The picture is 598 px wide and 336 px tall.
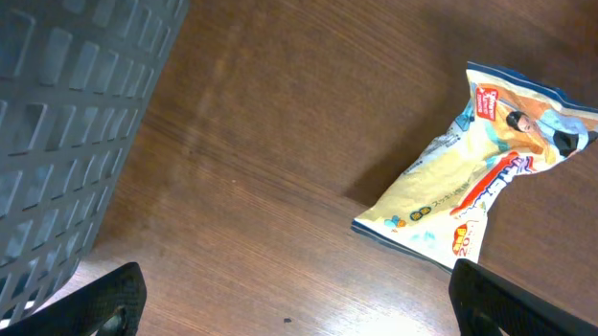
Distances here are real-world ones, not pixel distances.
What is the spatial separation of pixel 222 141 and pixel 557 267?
38.3 cm

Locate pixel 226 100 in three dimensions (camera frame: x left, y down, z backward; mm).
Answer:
(71, -67, -307)

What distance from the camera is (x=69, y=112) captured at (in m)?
0.171

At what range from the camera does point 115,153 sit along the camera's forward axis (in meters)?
0.260

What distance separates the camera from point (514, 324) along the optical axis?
6.8 centimetres

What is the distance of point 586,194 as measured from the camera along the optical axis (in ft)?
1.071

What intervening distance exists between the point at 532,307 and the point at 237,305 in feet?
1.035

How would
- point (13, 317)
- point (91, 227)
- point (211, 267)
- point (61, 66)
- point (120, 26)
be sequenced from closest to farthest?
point (61, 66) < point (120, 26) < point (13, 317) < point (91, 227) < point (211, 267)

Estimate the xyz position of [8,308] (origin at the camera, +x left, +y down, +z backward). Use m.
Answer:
(0.188, 0.091, -0.200)

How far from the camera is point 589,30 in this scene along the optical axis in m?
0.307

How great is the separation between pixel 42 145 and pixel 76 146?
1.23 inches

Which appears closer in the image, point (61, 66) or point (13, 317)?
point (61, 66)

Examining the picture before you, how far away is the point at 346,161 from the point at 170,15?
0.202 metres

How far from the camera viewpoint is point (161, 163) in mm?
313

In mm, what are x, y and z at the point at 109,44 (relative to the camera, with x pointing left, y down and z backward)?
(110, -72, -180)

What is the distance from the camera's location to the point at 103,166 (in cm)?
24.2

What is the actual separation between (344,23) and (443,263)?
0.822 ft

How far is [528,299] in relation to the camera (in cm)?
6.7

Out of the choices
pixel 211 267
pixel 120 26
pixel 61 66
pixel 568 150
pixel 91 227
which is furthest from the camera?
pixel 211 267

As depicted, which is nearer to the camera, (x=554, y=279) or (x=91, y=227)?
(x=91, y=227)

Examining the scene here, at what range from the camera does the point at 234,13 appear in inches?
11.74

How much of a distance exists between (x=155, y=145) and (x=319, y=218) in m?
0.182

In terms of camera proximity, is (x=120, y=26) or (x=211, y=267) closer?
(x=120, y=26)
